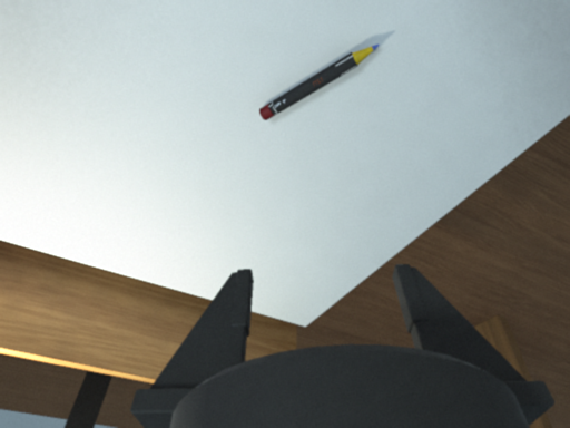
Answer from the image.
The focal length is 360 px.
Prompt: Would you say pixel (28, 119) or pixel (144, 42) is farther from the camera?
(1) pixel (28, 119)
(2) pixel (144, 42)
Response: 1

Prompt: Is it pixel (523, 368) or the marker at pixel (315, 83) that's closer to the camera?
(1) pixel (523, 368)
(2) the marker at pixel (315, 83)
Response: 2

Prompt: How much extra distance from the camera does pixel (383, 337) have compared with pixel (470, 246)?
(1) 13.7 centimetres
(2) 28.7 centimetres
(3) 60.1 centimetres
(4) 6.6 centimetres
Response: 3

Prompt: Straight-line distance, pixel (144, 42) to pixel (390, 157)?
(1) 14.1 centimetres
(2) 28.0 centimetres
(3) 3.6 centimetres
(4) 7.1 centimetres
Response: 2

